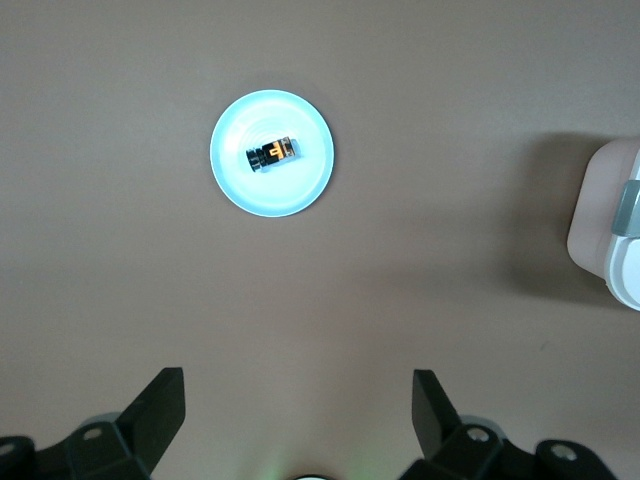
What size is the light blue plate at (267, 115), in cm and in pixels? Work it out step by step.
Real span ≈ 18.5 cm
Opposite edges: (272, 90), (272, 216)
Span in the image = 216 - 90 = 126 px
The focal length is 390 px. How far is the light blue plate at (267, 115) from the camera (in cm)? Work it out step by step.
Depth = focal length × real span / span in the image = 390 × 18.5 / 126 = 57.3 cm
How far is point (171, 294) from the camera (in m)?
0.644
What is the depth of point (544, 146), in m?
0.574
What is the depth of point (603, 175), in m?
0.518
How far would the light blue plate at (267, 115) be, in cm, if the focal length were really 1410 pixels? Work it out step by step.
Depth = focal length × real span / span in the image = 1410 × 18.5 / 126 = 207.0 cm
